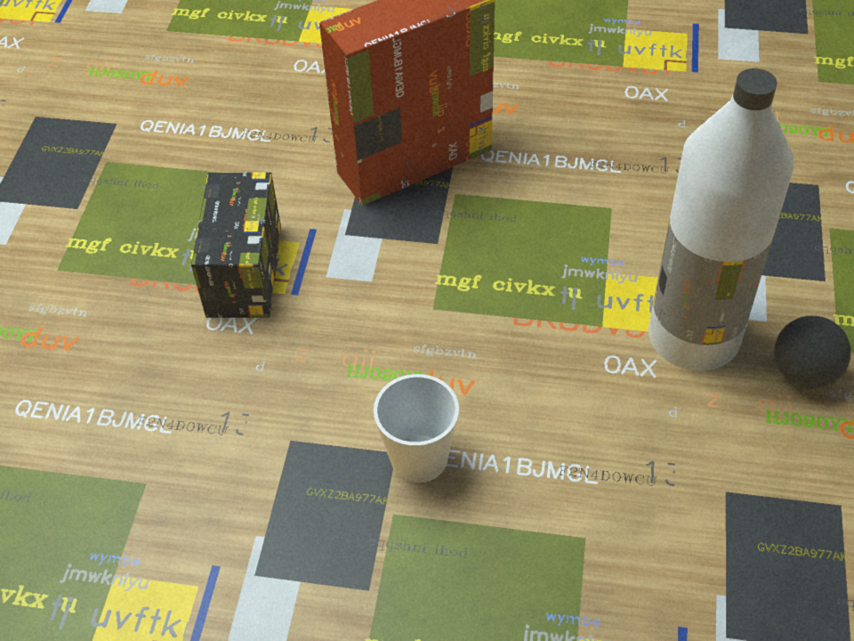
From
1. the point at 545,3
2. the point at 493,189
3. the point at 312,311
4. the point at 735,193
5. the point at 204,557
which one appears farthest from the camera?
the point at 545,3

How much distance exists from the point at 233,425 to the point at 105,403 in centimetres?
12.6

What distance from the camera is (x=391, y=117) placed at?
1179mm

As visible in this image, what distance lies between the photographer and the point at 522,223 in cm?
122.8

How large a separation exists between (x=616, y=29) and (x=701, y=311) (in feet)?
1.677

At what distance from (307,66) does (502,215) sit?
0.330 metres

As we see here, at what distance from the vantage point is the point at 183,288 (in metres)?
1.185

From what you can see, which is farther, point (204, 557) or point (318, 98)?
point (318, 98)

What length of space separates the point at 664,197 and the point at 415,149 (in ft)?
0.874

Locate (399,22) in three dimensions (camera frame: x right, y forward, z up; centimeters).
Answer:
(-2.6, 111.8, 28.2)

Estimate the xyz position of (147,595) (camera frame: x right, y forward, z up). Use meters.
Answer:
(-0.232, 0.980, -0.228)

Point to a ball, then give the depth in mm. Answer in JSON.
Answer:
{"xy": [812, 352], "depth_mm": 1043}

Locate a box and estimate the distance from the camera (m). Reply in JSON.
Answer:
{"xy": [237, 245], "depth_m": 1.112}

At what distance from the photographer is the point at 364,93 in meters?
1.137

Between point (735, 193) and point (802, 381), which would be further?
point (802, 381)

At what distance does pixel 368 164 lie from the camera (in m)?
1.210

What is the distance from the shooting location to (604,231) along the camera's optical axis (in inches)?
47.97

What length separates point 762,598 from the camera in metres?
0.963

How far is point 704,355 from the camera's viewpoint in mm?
1087
